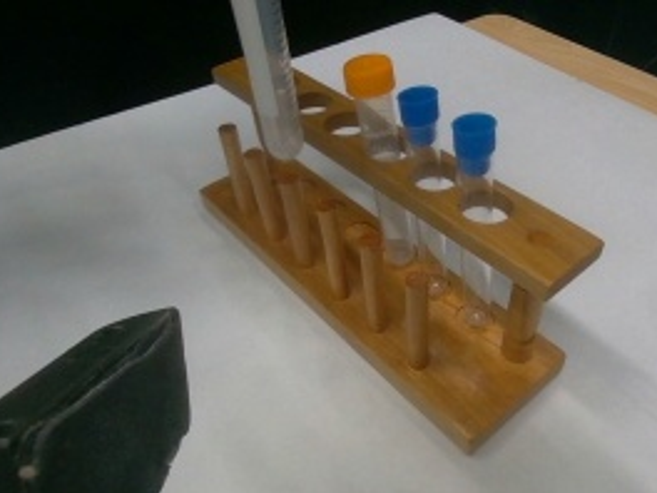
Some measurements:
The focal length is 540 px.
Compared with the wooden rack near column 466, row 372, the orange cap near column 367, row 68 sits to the left in the photo.
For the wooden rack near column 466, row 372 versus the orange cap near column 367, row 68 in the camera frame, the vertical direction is down.
